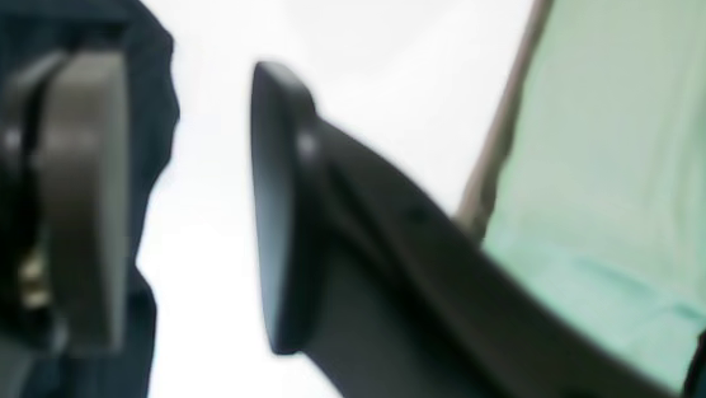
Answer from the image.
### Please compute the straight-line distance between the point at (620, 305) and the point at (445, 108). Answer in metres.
About 0.209 m

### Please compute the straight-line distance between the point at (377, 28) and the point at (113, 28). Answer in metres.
About 0.111 m

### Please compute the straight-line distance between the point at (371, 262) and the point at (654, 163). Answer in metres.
About 0.412 m

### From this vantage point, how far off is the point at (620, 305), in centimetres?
About 45.0 cm

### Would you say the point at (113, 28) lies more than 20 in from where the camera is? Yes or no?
No

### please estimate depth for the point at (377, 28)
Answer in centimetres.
About 26.4 cm

